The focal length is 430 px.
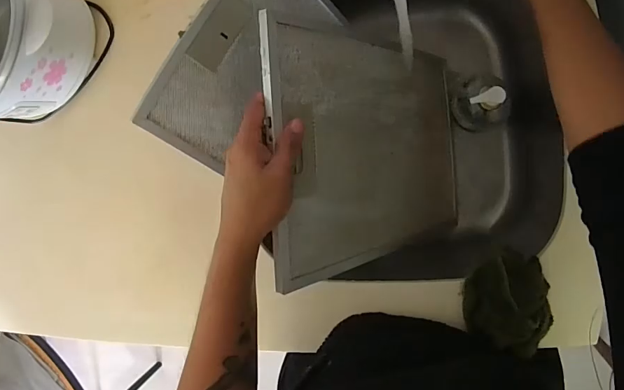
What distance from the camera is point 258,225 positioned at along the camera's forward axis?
342mm

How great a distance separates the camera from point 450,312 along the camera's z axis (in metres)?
0.466

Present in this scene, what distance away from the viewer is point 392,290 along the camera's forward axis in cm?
48.5

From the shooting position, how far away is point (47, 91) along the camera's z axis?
448mm

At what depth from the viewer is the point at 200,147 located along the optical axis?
17.67 inches

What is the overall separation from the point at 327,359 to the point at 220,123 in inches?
11.35

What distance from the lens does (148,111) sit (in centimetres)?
39.6

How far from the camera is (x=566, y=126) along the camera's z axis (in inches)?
11.60

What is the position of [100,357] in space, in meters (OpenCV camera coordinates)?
(-0.868, 0.647, 1.524)

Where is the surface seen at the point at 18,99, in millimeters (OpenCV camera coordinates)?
(-334, -128, 410)

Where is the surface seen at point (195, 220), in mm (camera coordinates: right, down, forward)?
(-147, 31, 533)

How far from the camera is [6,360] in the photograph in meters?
1.108

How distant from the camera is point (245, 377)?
0.363 m
